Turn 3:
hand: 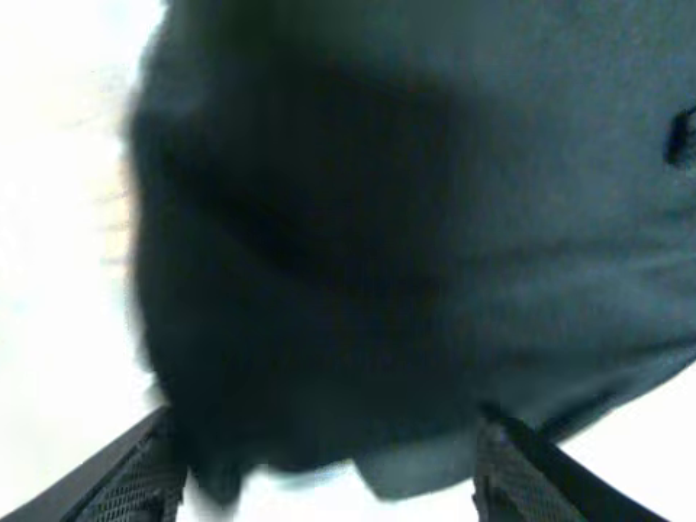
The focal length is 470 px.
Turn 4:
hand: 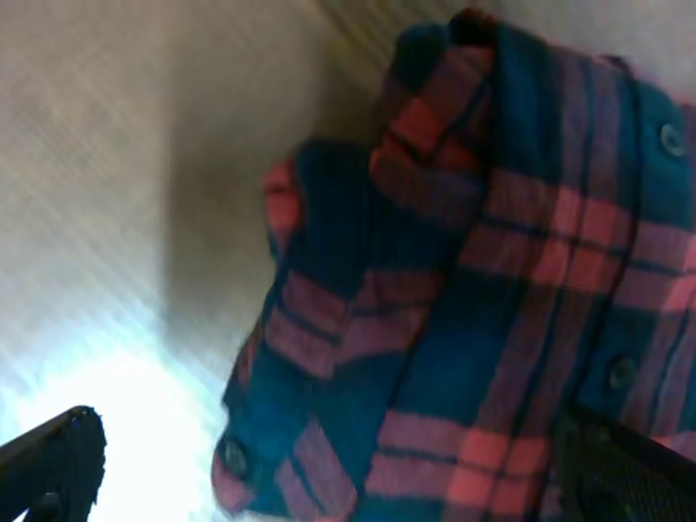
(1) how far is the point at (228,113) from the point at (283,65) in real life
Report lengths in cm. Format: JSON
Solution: {"value_cm": 2.9}
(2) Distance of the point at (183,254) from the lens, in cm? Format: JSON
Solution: {"value_cm": 17.3}
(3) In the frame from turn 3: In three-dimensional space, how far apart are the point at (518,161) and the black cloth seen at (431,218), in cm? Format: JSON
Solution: {"value_cm": 4.6}
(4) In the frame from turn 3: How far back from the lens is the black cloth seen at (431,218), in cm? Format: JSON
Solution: {"value_cm": 21.8}
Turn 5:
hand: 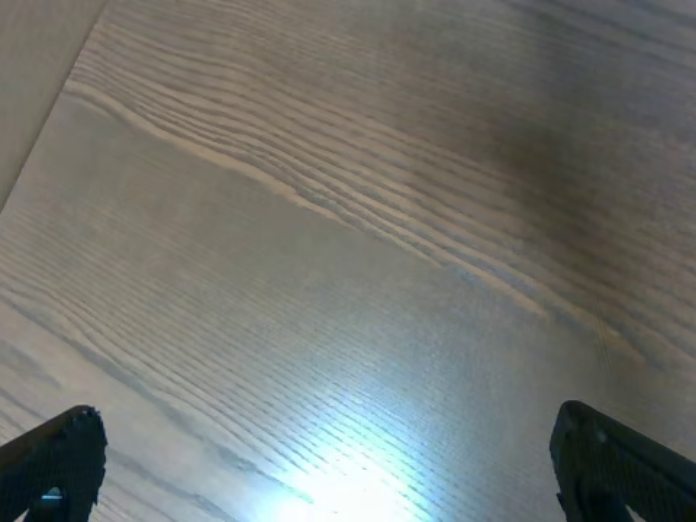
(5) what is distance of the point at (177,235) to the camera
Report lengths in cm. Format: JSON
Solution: {"value_cm": 37.5}
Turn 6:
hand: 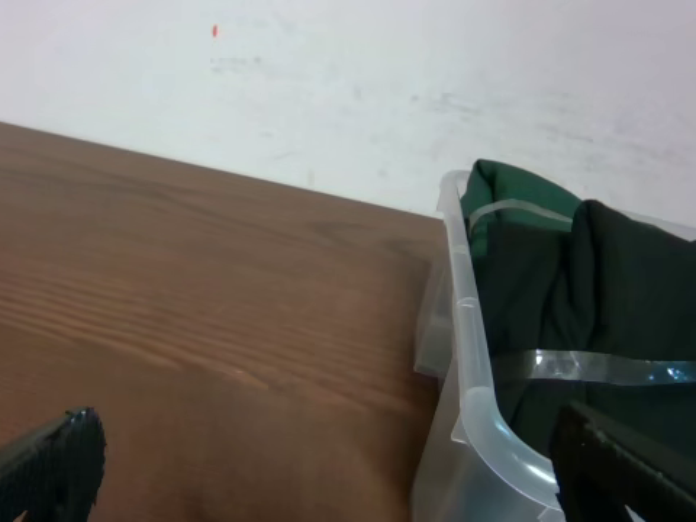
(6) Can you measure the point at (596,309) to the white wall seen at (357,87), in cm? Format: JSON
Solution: {"value_cm": 41.8}
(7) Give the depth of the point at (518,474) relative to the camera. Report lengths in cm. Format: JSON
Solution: {"value_cm": 14.4}
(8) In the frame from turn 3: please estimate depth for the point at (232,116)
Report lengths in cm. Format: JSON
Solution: {"value_cm": 20.9}
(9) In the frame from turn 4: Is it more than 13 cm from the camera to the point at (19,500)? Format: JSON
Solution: {"value": false}
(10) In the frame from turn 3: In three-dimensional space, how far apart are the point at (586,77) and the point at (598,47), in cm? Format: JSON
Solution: {"value_cm": 1.4}
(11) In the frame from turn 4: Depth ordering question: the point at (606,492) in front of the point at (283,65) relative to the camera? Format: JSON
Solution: {"value": true}
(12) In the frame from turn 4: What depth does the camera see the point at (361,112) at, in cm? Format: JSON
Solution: {"value_cm": 18.9}
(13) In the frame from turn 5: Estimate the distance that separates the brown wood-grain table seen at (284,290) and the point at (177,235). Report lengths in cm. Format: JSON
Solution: {"value_cm": 10.2}
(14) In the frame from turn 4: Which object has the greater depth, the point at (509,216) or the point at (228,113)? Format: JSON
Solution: {"value": "point at (228,113)"}
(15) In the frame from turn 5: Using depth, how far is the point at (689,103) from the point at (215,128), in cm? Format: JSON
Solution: {"value_cm": 34.2}
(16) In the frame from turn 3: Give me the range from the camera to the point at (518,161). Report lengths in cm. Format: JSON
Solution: {"value_cm": 21.7}
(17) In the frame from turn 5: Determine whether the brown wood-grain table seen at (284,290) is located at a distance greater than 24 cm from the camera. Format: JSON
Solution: {"value": true}
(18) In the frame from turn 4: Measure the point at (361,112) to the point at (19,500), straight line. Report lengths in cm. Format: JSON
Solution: {"value_cm": 16.5}
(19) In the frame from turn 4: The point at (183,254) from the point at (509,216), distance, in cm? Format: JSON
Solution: {"value_cm": 11.5}
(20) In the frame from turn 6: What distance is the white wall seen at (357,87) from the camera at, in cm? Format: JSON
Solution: {"value_cm": 55.6}
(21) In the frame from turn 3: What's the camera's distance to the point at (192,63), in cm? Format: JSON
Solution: {"value_cm": 21.3}
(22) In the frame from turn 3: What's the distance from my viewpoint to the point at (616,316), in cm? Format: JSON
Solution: {"value_cm": 22.8}
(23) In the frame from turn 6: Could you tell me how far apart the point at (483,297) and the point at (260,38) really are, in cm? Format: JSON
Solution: {"value_cm": 44.4}
